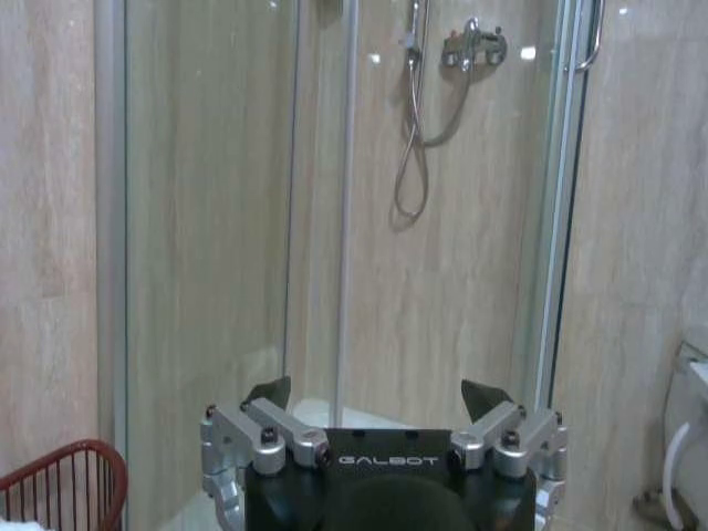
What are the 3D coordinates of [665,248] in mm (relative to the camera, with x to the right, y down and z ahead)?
(926, -43, 1109)

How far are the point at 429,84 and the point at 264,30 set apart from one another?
1.872ft

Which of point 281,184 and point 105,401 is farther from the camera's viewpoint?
point 281,184

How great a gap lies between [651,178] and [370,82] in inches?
36.80

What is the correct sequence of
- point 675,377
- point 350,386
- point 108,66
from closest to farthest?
point 108,66 < point 675,377 < point 350,386

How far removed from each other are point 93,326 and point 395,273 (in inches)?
36.68

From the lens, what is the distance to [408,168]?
1.319 metres

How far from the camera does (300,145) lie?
1314 mm

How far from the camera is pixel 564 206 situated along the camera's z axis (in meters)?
0.824

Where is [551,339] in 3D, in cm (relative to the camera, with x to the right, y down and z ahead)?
(44.8, 12.6, 85.3)

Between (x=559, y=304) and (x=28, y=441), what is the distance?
1.037 meters

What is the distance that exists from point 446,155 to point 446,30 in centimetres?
32.2

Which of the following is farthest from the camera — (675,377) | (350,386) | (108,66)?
(350,386)

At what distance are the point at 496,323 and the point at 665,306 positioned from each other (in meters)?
0.488

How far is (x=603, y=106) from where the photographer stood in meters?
1.135

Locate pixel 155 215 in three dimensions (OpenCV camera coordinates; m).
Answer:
(-0.414, -0.079, 0.730)

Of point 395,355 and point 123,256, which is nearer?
point 123,256

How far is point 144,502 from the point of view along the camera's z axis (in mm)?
743

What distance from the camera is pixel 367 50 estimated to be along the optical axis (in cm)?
133.3

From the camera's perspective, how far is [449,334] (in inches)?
51.49

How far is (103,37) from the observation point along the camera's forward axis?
64.1cm

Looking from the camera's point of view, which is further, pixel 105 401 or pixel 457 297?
pixel 457 297

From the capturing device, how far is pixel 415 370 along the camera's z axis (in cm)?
135.2
